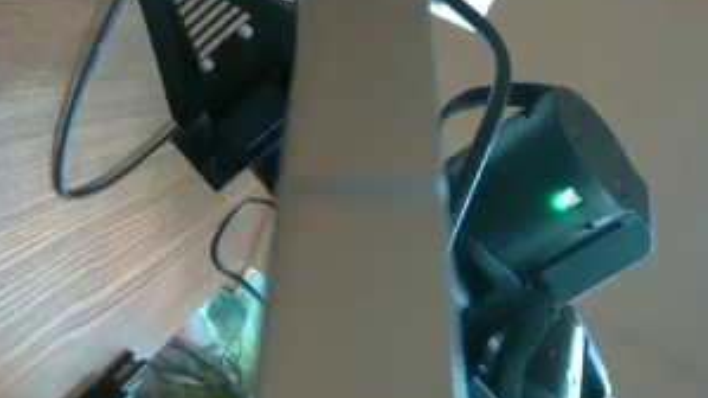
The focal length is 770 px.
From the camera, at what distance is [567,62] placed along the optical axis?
2.952 feet

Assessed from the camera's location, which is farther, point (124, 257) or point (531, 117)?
point (124, 257)

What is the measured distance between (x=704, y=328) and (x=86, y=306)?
2.500 feet

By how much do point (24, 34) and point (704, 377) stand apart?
3.084 ft

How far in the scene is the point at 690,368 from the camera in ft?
3.204

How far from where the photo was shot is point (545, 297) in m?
0.303

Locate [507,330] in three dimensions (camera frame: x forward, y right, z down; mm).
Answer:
(307, 60, 51)

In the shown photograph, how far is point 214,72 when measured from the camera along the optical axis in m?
0.299

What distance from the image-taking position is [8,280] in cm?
37.1

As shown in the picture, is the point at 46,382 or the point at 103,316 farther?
the point at 103,316

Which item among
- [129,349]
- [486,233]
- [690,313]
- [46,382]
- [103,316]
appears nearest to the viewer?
[486,233]

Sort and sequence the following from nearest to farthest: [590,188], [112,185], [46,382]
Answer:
[590,188] < [112,185] < [46,382]

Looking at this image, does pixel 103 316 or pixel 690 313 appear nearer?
pixel 103 316

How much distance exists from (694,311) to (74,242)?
2.585 ft

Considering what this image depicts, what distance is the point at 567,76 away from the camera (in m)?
0.904

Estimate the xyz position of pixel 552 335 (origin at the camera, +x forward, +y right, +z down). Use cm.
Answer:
(33.5, 8.5, 5.8)

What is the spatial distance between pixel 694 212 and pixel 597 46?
0.231 m

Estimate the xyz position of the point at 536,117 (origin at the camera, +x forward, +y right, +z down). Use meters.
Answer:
(0.277, 0.066, -0.030)

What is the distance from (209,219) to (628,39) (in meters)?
0.524

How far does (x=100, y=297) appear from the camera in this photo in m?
0.520

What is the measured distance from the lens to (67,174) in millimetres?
373

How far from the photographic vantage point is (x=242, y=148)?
283mm

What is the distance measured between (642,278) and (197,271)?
544 millimetres
